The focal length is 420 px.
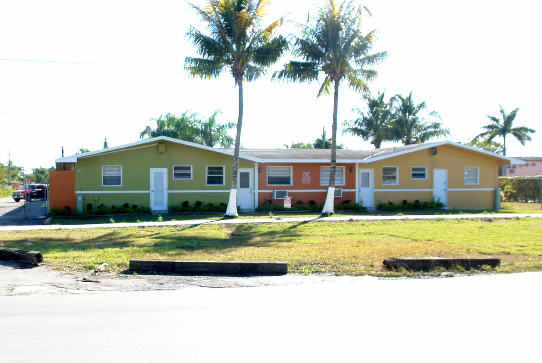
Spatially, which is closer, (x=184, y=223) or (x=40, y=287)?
(x=40, y=287)

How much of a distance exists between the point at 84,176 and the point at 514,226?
18729 mm

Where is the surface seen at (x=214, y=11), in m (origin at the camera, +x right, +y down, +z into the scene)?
(-2.35, -7.06, 17.61)

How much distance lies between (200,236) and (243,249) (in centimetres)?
286

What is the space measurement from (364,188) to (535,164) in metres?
39.5

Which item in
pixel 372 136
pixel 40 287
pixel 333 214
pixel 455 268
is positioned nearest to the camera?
pixel 40 287

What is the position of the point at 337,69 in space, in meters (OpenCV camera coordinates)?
(3.05, -5.18, 19.58)

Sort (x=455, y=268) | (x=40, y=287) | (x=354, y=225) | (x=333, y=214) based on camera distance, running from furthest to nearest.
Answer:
1. (x=333, y=214)
2. (x=354, y=225)
3. (x=455, y=268)
4. (x=40, y=287)

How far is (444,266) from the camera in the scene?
28.4ft

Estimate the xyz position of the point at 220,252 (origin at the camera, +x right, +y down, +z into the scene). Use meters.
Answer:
(-1.24, 1.74, 10.43)

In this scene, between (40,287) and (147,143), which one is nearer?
(40,287)

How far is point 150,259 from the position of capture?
853 centimetres

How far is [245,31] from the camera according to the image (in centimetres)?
1794

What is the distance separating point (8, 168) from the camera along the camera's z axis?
5974 cm

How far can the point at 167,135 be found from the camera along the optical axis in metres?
40.5

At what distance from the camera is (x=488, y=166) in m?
24.8

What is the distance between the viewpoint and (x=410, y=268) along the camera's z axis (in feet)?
27.9

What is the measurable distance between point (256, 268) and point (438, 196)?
18794 millimetres

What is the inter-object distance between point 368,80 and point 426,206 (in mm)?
7930

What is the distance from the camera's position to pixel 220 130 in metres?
43.8

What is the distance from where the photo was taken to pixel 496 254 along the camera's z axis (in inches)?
392

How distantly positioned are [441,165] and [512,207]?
5.99 metres
